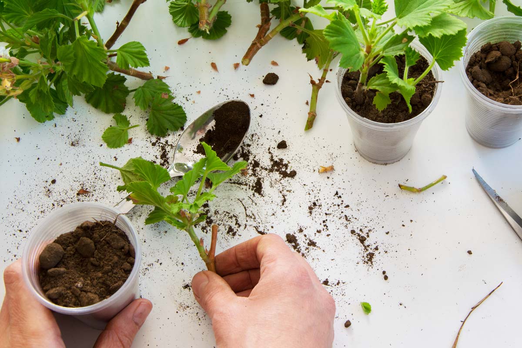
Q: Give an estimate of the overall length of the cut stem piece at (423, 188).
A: Around 3.4 cm.
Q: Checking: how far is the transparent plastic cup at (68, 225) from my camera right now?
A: Around 44.2 cm.
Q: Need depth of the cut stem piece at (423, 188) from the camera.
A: Around 47.8 cm.
